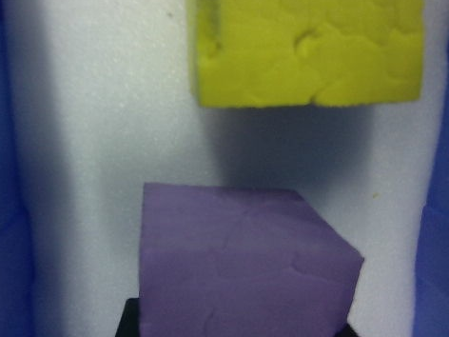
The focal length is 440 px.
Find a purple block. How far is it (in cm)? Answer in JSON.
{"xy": [244, 286], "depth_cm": 12.2}
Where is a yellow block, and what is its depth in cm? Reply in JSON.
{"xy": [309, 19], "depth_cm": 11.4}
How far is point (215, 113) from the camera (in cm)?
17.7
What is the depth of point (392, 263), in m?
0.197
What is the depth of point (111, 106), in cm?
17.3
